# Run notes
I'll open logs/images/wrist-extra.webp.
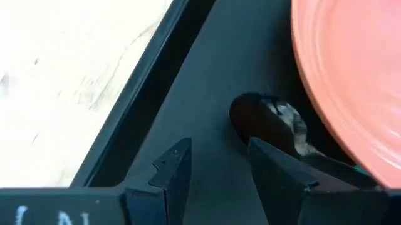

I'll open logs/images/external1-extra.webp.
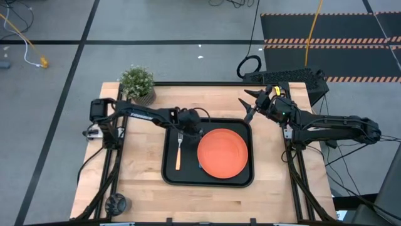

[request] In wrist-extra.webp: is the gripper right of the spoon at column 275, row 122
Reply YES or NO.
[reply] NO
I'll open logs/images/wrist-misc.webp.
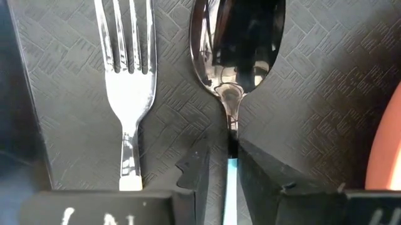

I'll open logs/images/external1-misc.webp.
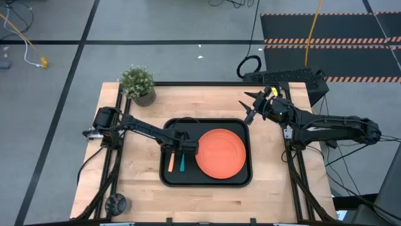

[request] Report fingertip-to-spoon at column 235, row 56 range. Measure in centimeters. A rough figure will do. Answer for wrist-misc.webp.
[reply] 5
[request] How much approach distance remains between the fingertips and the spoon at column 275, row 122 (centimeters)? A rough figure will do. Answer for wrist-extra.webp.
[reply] 1
